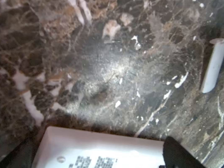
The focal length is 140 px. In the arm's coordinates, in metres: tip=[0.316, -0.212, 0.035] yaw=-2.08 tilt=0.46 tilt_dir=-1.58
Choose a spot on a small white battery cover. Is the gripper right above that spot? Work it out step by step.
Small white battery cover: at (214, 64)
Where the gripper would land: (88, 131)
Error right in the image ~ 0.149 m
Error up in the image ~ 0.033 m
Image right, in the arm's axes = (cos(yaw), sin(yaw)) = (cos(-2.08), sin(-2.08)) = (-0.487, -0.873)
Image up, in the arm's axes = (-sin(yaw), cos(yaw)) = (0.873, -0.487)
Move = error right * image right + error up * image up = 0.149 * (-0.487, -0.873) + 0.033 * (0.873, -0.487) = (-0.044, -0.146) m
New position = tip + move = (0.316, -0.212) + (-0.044, -0.146) = (0.272, -0.358) m
Distance to move = sqrt((-0.044)**2 + (-0.146)**2) = 0.152 m
Lined up (within 0.02 m)? 0.152 >= 0.02, so no
